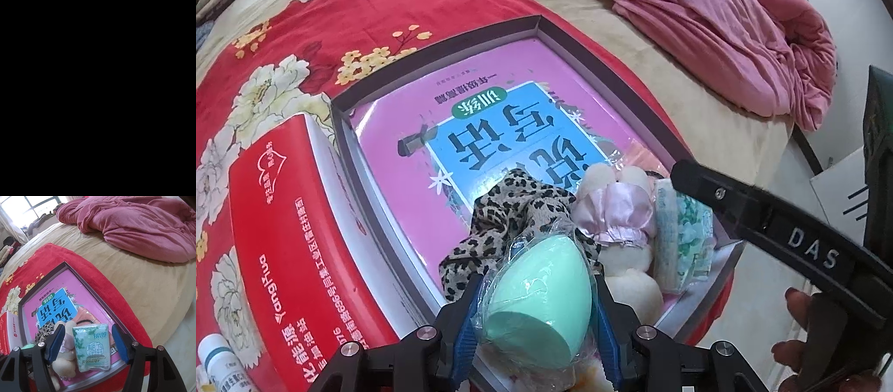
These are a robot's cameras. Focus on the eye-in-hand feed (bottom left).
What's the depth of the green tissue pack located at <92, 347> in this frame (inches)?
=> 4.3 inches.
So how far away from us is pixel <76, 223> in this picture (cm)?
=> 66.8 centimeters.
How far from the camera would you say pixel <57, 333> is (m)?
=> 0.088 meters.
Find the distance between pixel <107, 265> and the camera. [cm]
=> 25.8 centimeters.
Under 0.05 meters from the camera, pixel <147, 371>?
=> No.
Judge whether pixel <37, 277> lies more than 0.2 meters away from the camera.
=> Yes.
